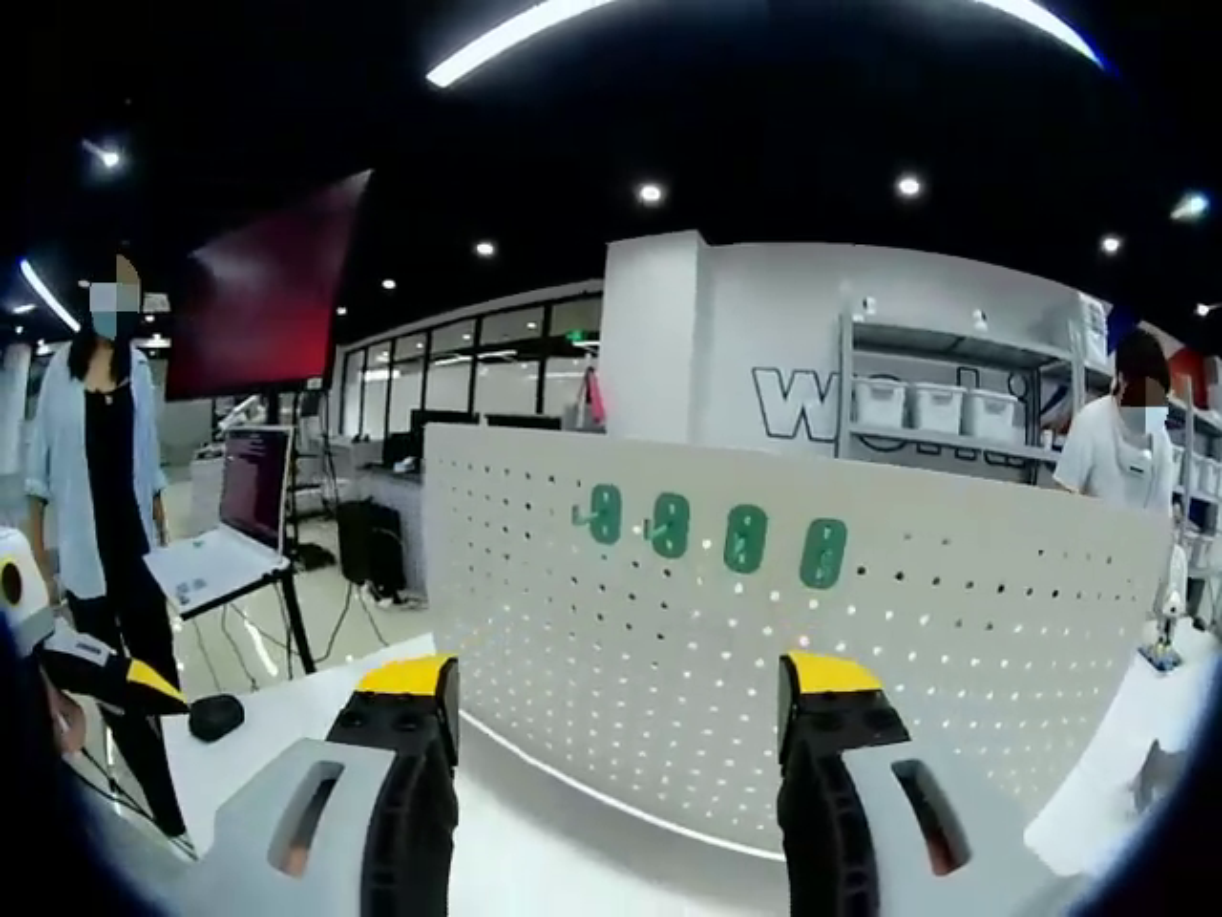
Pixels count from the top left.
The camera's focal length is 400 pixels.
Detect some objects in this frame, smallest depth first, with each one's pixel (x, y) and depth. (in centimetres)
1. white pegboard: [619, 614], 29.5 cm
2. white storage bin: [934, 407], 152.7 cm
3. white storage bin: [879, 402], 170.2 cm
4. black computer monitor: [398, 446], 261.3 cm
5. black computer monitor: [421, 419], 266.5 cm

